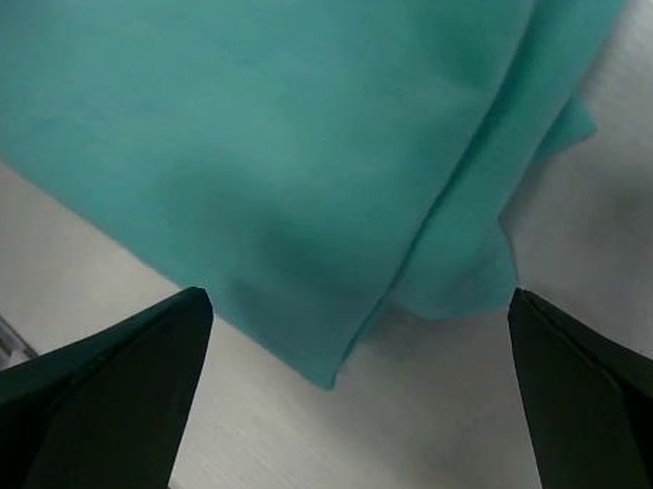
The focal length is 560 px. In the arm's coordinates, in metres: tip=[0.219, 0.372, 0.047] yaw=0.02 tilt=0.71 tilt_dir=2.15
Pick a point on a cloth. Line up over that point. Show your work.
Cloth: pixel (298, 94)
Going straight down, the gripper lands at: (371, 294)
Error right in the picture: about -0.017 m
Error up in the picture: about 0.054 m
Picture right, in the arm's axes = (cos(yaw), sin(yaw)) = (cos(0.02), sin(0.02)) = (1.000, 0.020)
Picture up, in the arm's axes = (-sin(yaw), cos(yaw)) = (-0.020, 1.000)
Move = error right * picture right + error up * picture up = -0.017 * (1.000, 0.020) + 0.054 * (-0.020, 1.000) = (-0.018, 0.054) m
New position = tip + move = (0.219, 0.372) + (-0.018, 0.054) = (0.201, 0.426) m
Length of the move = sqrt((-0.018)^2 + 0.054^2) = 0.057 m
Lined up already (within 0.02 m)? 0.057 >= 0.02, so no
